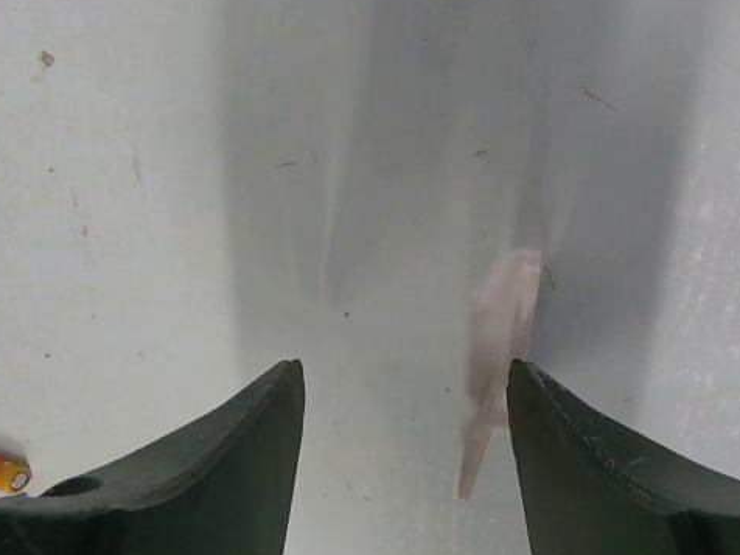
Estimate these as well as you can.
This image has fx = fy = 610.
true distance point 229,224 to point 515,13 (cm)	9.0
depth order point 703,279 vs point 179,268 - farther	point 179,268
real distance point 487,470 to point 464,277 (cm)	5.6
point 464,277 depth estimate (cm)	14.9
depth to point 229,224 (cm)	16.8
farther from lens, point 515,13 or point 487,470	point 487,470
